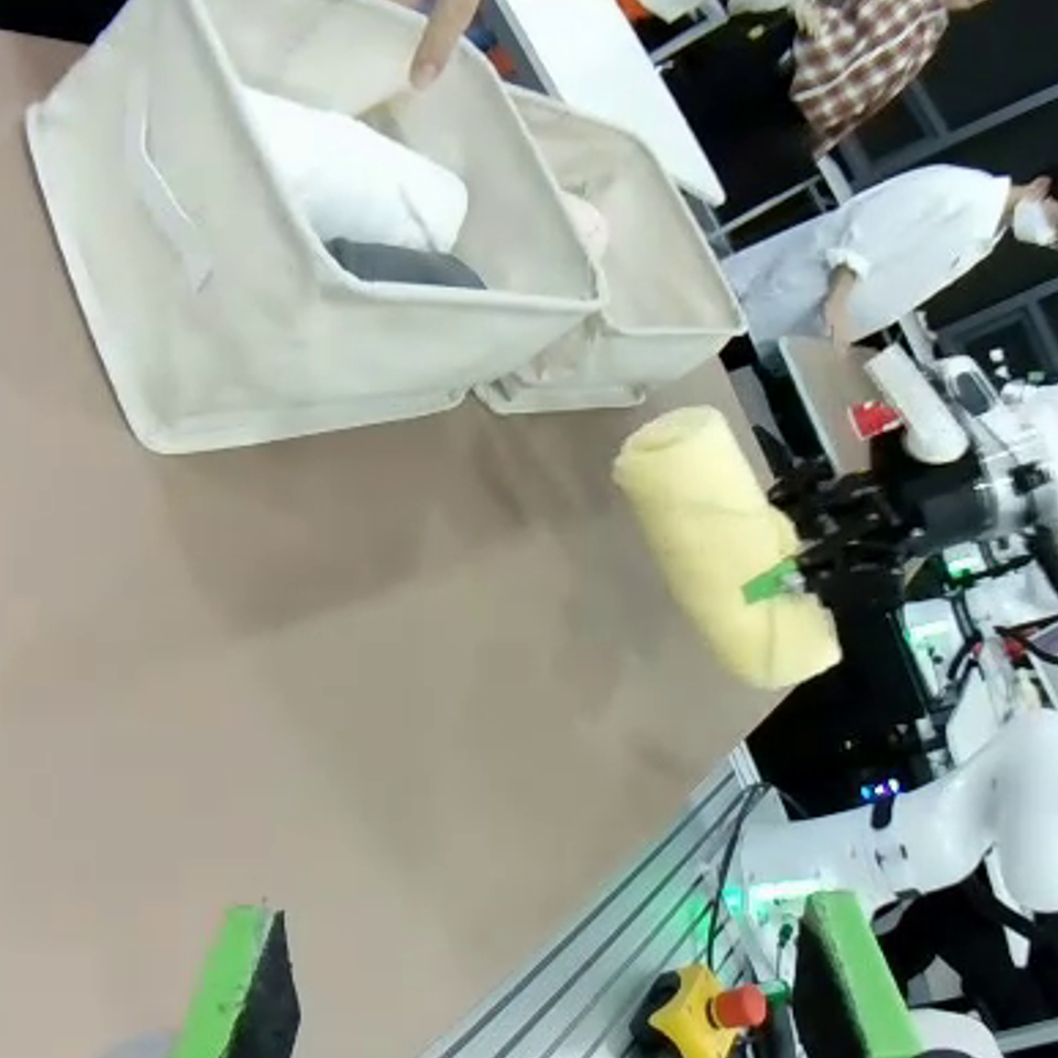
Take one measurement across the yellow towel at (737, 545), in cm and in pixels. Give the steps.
Real size ≈ 9.0 cm
Endpoints: (667, 582), (789, 519)
Size in the image = √((789 - 667)² + (582 - 519)²) = 137 px
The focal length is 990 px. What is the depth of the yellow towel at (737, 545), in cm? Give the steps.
Distance = focal length · real size / size in the image = 990 · 9.0 / 137 = 65.0 cm
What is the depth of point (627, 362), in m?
0.720
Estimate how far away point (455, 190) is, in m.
0.599
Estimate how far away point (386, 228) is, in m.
0.563
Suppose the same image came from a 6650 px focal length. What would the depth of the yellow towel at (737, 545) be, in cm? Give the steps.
Distance = focal length · real size / size in the image = 6650 · 9.0 / 137 = 436.9 cm
